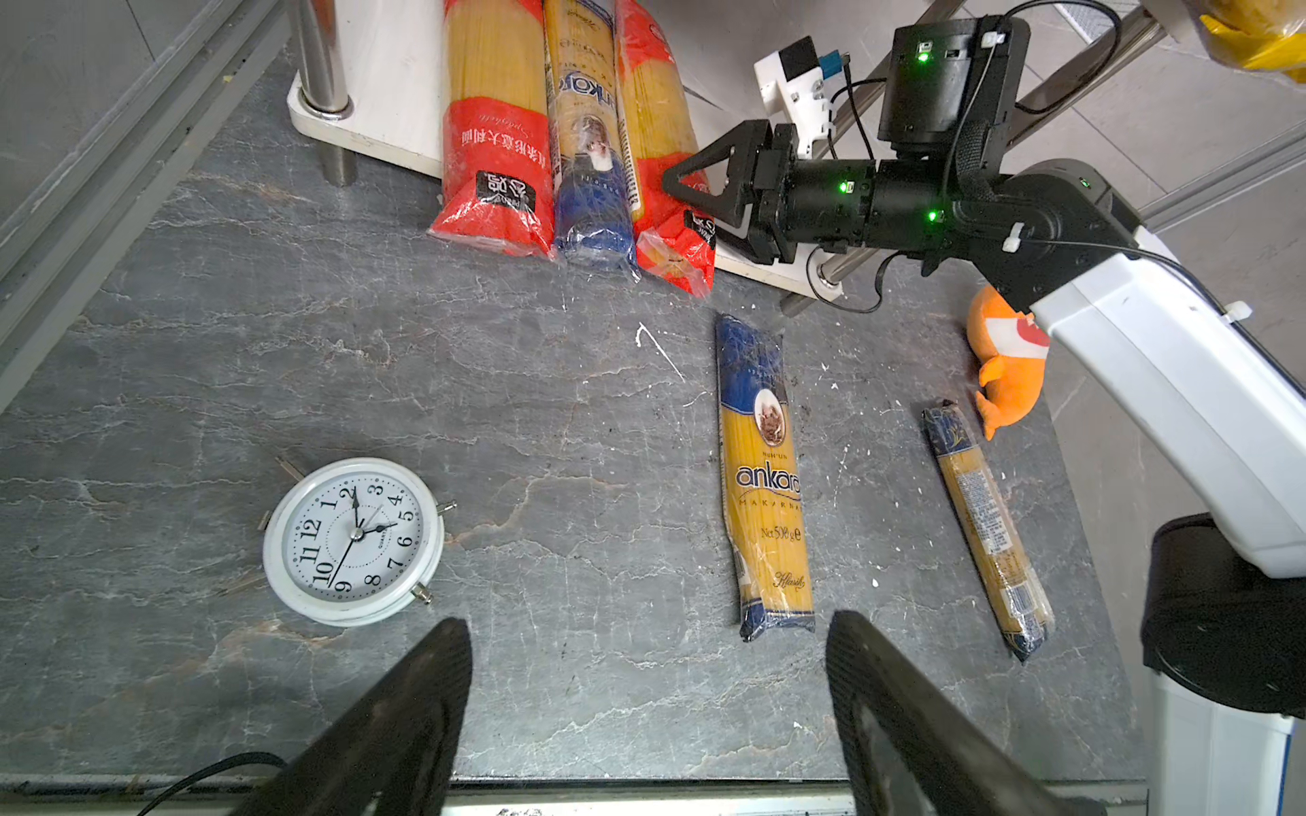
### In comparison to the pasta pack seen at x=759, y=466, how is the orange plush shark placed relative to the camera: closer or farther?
Farther

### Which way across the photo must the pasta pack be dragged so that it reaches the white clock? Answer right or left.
Left

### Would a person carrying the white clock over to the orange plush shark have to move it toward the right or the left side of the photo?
Right

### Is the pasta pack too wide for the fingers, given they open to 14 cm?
No

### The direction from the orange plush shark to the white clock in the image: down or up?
Down

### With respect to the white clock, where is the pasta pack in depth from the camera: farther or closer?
Farther

